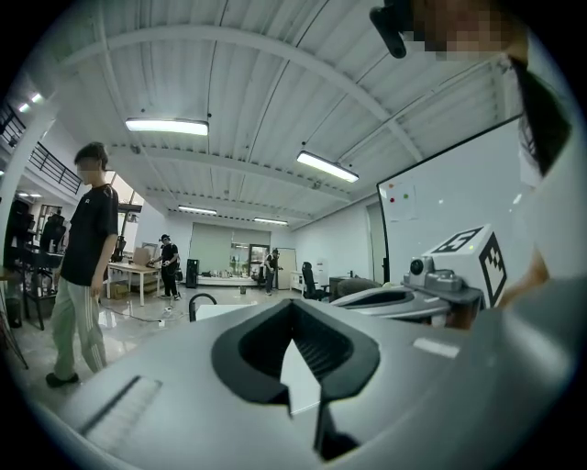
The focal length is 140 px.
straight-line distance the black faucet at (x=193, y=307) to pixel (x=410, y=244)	145 centimeters
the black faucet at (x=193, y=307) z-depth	79 centimeters
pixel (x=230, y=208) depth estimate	384 centimeters
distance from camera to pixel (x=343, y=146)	179 centimeters
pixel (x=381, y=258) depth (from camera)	285 centimeters
